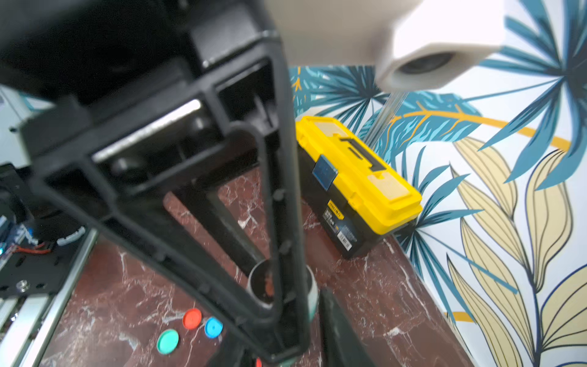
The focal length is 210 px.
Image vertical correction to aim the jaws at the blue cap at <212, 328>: down
